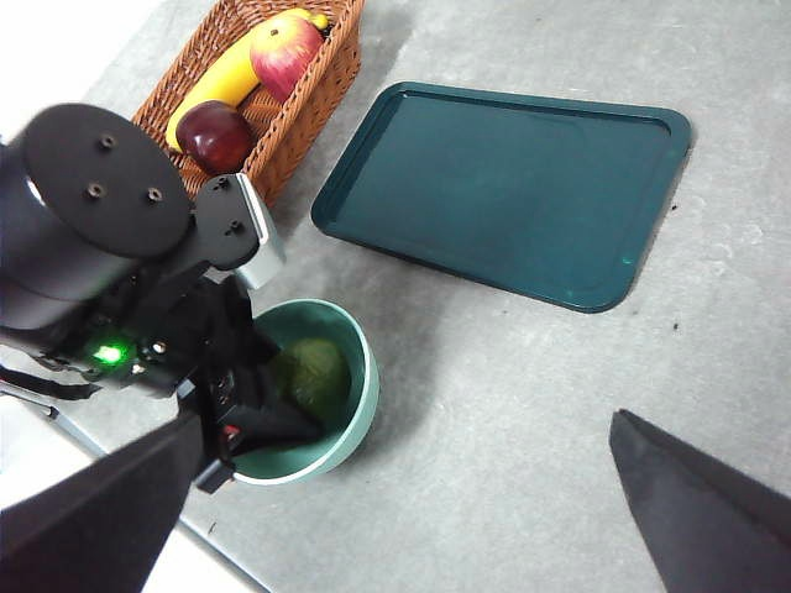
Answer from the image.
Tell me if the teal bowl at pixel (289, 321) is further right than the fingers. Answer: no
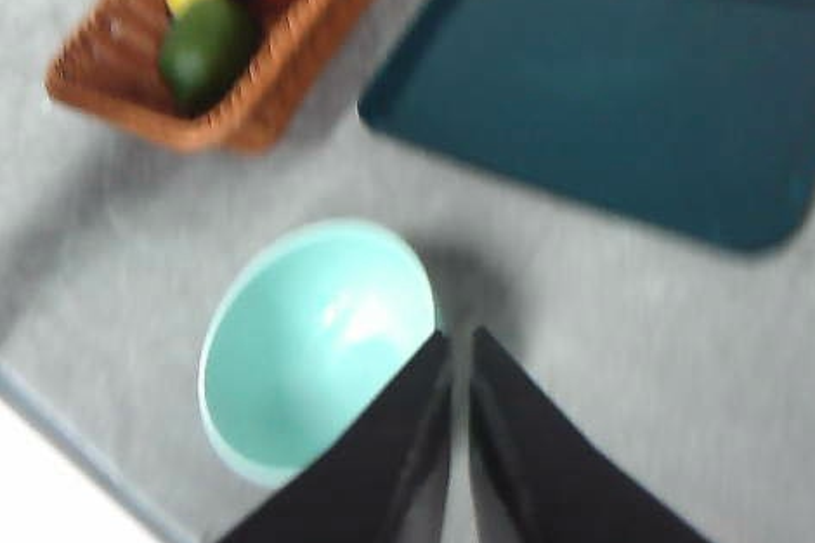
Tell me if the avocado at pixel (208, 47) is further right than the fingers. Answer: no
